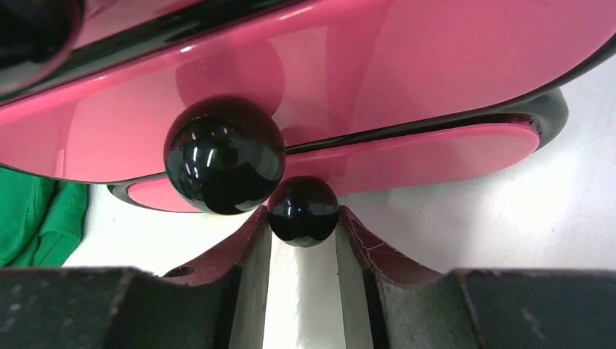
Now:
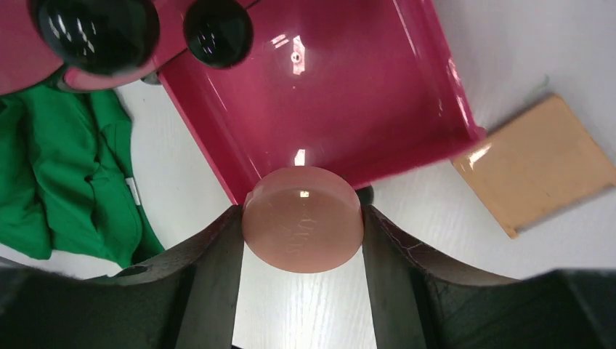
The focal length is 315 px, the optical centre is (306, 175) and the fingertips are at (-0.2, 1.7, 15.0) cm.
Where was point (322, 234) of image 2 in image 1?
out of view
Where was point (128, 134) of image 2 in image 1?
[67, 252]
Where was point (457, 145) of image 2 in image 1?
out of view
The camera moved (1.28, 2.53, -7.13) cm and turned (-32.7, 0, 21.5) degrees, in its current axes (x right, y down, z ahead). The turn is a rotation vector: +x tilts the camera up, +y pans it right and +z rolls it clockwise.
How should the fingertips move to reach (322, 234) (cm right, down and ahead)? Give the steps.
In image 1: out of view, so can't triangulate
Estimated depth ≈ 13.7 cm
Right of the camera = (x − centre x) × depth ÷ focal length = (322 − 306) × 13.7 ÷ 315 = 0.7 cm
Down from the camera = (y − centre y) × depth ÷ focal length = (234 − 175) × 13.7 ÷ 315 = 2.6 cm
Offset = (right, down, depth) − fingertips = (0.7, 2.6, 13.7) − (-0.2, 1.7, 15.0) = (0.9, 0.9, -1.3) cm
Would the fingertips close on that exact spot? yes
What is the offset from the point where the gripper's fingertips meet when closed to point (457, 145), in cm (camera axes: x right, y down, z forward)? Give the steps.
In image 1: out of view, so can't triangulate
Estimated depth ≈ 17.9 cm
Right of the camera = (x − centre x) × depth ÷ focal length = (457 − 306) × 17.9 ÷ 315 = 8.6 cm
Down from the camera = (y − centre y) × depth ÷ focal length = (145 − 175) × 17.9 ÷ 315 = -1.7 cm
Offset = (right, down, depth) − fingertips = (8.6, -1.7, 17.9) − (-0.2, 1.7, 15.0) = (8.8, -3.4, 2.9) cm
Would the fingertips close on that exact spot? no
